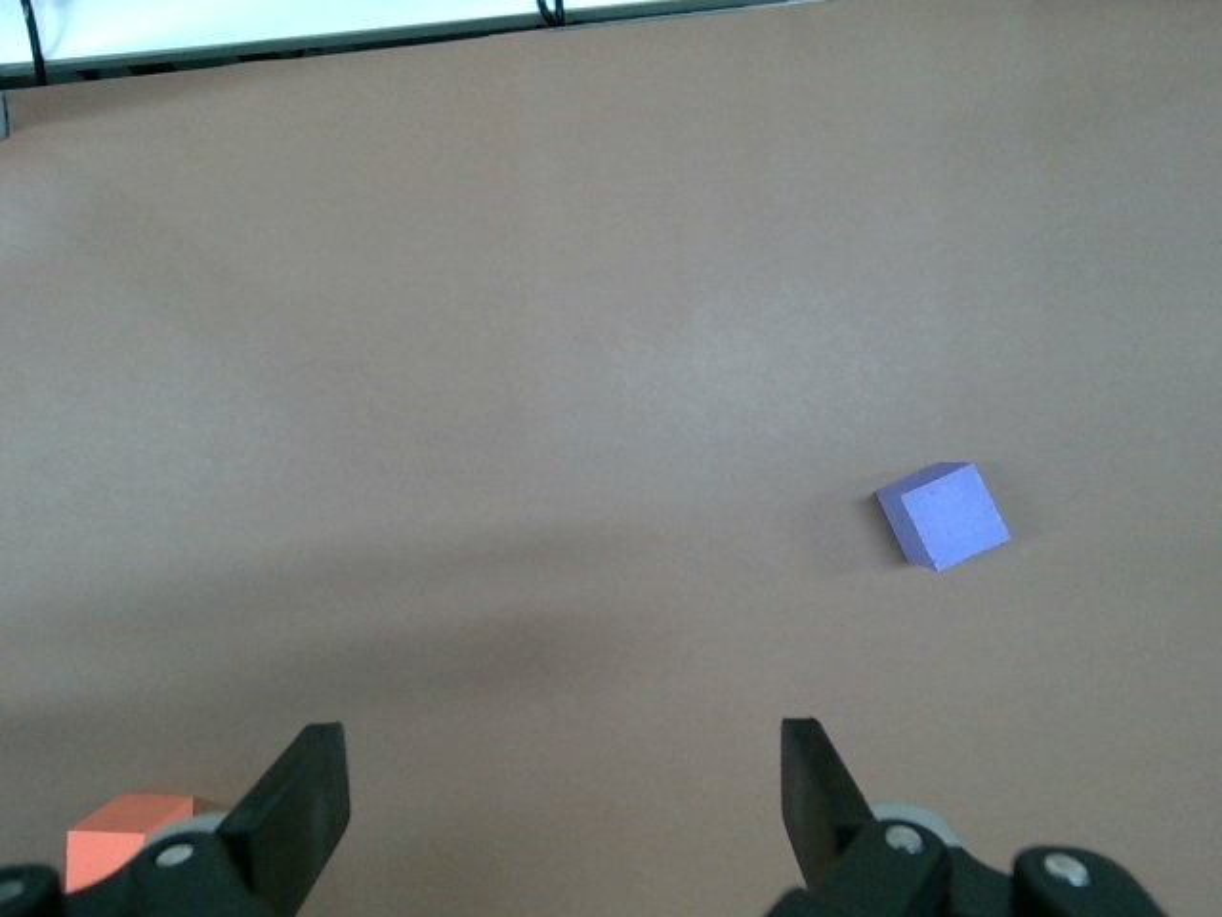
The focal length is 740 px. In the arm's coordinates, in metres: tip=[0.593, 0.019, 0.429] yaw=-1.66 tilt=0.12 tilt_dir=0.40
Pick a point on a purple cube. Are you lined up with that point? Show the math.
Purple cube: pixel (944, 516)
Spot straight below the gripper: (627, 529)
Gap right in the image: about 0.230 m
Gap up in the image: about 0.014 m
Image right, in the arm's axes = (cos(yaw), sin(yaw)) = (cos(-1.66), sin(-1.66)) = (-0.089, -0.996)
Image up, in the arm's axes = (-sin(yaw), cos(yaw)) = (0.996, -0.089)
Move = gap right * image right + gap up * image up = 0.230 * (-0.089, -0.996) + 0.014 * (0.996, -0.089) = (-0.007, -0.230) m
Target = tip + move = (0.593, 0.019) + (-0.007, -0.230) = (0.586, -0.211) m
Length of the move = sqrt((-0.007)^2 + (-0.230)^2) = 0.230 m
Lined up (within 0.02 m)? 0.230 >= 0.02, so no
